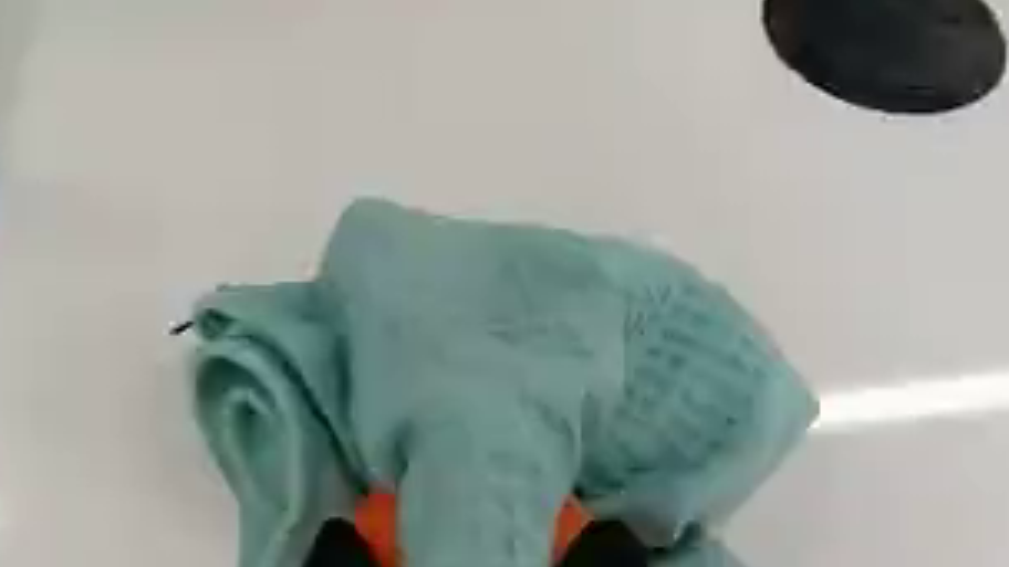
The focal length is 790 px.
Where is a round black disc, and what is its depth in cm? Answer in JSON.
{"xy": [874, 28], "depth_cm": 30.0}
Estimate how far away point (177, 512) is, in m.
0.208
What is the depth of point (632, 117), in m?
0.279
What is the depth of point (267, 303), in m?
0.182
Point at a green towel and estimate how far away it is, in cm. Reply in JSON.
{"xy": [489, 369], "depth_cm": 14.2}
